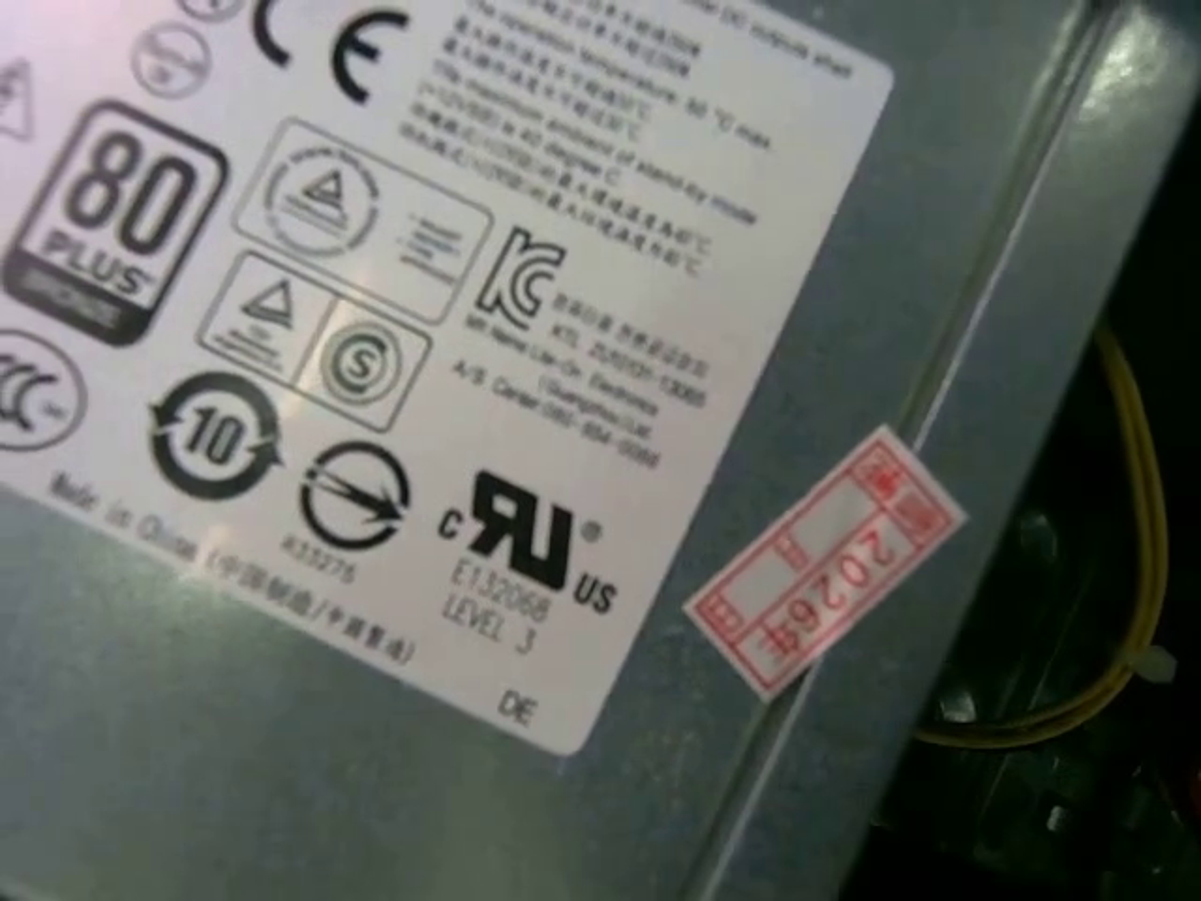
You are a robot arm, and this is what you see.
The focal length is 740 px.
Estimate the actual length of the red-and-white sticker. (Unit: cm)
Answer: around 1.5 centimeters
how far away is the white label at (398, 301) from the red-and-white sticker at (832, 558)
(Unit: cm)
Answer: around 2.8 centimeters
